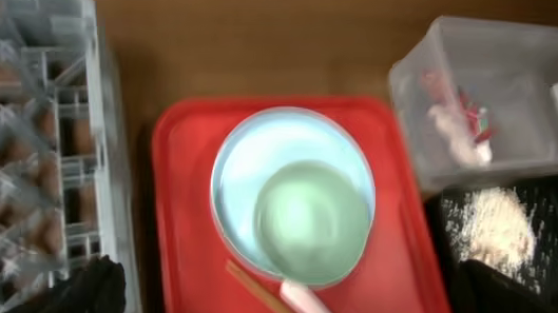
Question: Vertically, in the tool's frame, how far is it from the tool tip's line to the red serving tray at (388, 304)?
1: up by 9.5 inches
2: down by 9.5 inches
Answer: 2: down by 9.5 inches

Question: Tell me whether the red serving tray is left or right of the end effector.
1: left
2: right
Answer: 2: right

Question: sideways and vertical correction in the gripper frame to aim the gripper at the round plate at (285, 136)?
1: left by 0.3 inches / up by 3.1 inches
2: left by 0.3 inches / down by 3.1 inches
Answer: 2: left by 0.3 inches / down by 3.1 inches

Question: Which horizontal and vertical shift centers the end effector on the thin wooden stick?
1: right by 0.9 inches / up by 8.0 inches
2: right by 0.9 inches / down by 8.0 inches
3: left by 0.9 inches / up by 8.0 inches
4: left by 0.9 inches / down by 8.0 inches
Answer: 4: left by 0.9 inches / down by 8.0 inches

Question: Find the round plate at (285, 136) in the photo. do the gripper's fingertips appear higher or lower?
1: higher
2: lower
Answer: 2: lower

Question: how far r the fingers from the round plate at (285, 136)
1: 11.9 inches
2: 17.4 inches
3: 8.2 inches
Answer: 1: 11.9 inches

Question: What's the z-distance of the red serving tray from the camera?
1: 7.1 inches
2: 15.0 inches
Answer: 2: 15.0 inches

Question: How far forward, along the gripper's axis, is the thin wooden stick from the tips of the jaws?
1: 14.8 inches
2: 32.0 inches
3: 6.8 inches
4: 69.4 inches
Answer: 3: 6.8 inches

